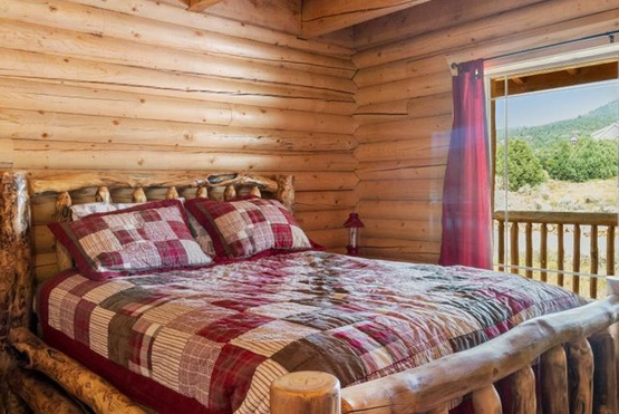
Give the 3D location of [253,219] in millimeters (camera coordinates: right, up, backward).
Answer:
(-321, -71, -3180)

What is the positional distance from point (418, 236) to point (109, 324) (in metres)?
2.66

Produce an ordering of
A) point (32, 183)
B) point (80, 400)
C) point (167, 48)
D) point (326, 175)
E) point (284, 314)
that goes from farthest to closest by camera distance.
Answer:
point (326, 175) → point (167, 48) → point (32, 183) → point (80, 400) → point (284, 314)

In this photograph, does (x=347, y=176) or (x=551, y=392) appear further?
(x=347, y=176)

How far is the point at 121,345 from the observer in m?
1.88

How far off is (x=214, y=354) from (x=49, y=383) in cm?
134

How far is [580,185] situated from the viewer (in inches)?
139

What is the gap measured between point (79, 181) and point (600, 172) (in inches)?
121

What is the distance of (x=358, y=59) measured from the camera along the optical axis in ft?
15.1

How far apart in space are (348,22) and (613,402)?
288 centimetres

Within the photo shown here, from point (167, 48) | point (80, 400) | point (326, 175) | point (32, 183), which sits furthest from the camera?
point (326, 175)

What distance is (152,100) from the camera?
135 inches

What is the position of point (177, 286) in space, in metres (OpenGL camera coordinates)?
(-0.54, -0.33, -2.27)

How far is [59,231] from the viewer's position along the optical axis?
8.99 feet

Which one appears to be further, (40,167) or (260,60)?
(260,60)

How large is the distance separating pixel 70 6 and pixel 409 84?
239 cm

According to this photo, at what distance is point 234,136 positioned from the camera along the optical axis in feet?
12.6

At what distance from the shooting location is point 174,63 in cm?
352

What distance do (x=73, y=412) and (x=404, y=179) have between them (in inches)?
114

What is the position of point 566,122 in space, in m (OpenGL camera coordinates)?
(1.66, 0.55, -3.55)

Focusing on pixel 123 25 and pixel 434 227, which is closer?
pixel 123 25

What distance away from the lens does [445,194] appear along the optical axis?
12.7 feet

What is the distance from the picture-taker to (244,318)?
1656mm
